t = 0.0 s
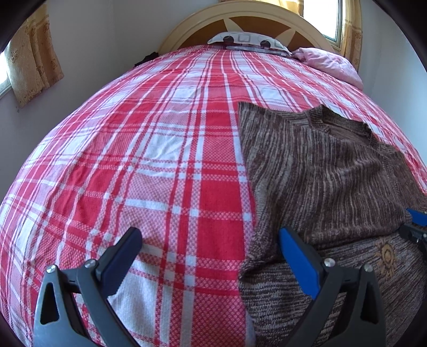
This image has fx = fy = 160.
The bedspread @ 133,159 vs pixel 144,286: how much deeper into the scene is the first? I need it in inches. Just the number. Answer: 3
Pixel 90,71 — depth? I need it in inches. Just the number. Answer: 34
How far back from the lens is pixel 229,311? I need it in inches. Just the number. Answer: 3
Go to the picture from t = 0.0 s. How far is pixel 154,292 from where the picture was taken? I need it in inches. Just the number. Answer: 3
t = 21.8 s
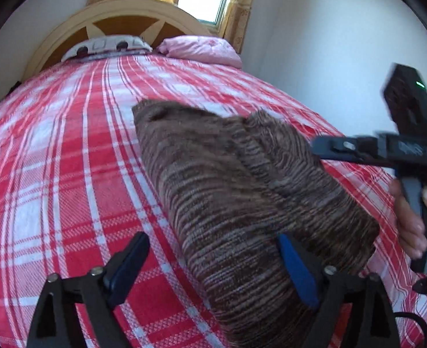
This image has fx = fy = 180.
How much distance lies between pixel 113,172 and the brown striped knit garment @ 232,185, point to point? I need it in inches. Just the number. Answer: 5
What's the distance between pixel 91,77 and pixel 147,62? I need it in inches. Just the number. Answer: 14
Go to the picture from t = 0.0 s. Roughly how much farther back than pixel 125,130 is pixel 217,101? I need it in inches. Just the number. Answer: 2
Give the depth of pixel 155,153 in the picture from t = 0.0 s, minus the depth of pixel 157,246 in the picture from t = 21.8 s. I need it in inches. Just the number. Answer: 2
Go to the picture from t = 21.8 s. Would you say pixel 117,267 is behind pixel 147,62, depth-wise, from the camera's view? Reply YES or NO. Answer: NO
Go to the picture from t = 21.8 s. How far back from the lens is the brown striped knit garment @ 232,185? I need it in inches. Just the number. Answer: 5
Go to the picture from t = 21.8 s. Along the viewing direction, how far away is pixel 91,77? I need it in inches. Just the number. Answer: 18
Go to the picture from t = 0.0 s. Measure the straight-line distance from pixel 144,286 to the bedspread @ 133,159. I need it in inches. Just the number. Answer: 5
